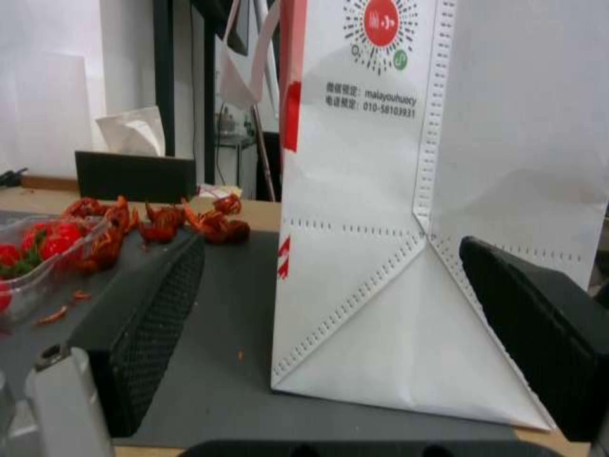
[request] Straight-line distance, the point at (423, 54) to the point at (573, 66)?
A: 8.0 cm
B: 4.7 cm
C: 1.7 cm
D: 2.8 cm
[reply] A
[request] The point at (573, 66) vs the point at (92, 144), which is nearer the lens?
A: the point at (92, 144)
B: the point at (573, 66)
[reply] B
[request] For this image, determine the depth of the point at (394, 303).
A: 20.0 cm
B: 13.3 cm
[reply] A
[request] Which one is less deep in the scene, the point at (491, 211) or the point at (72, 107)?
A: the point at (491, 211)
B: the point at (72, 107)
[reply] A
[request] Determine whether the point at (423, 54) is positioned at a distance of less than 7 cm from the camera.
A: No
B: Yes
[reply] A
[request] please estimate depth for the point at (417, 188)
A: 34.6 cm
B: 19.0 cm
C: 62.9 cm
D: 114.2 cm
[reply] B
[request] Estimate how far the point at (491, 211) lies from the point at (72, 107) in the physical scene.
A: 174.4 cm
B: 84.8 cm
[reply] B
